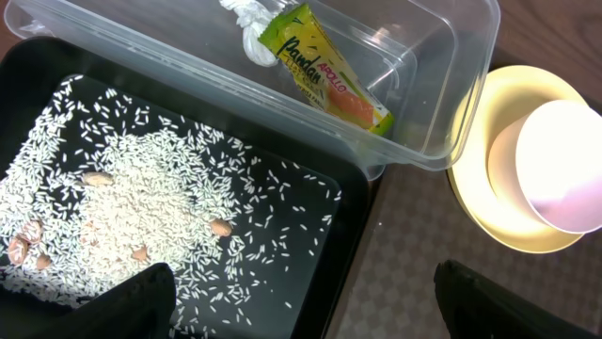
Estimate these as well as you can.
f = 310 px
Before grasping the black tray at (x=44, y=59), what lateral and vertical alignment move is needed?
Left 7.3 in / up 1.9 in.
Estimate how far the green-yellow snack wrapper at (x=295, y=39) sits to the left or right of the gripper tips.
Left 0.2 in.
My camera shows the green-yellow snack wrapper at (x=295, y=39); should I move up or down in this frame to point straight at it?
Up.
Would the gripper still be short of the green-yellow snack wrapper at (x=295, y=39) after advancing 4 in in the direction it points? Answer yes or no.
Yes.
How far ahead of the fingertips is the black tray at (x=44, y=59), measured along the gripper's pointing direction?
6.3 in.
